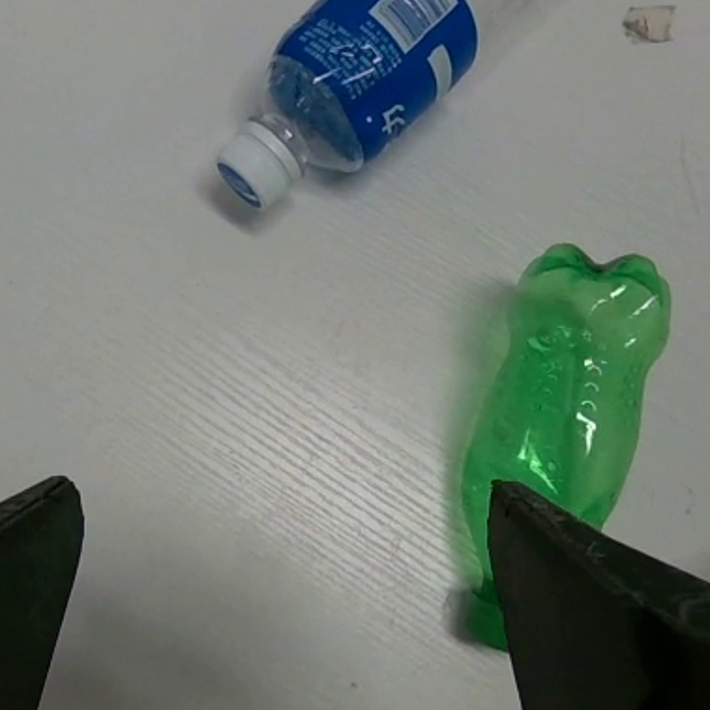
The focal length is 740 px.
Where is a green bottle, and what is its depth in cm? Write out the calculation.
Location: (557, 426)
Edge pixels: (478, 425), (628, 470)
Span in pixels = sqrt((628 - 478)**2 + (470 - 425)**2) = 157 px
Actual span ~ 5.8 cm
Distance from the camera = focal length * actual span / span in pixels = 740 * 5.8 / 157 = 27.3 cm
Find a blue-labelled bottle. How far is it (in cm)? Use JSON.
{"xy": [386, 42], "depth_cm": 28.0}
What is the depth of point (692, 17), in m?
0.37
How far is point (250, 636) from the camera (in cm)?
29.6
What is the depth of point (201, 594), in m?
0.30
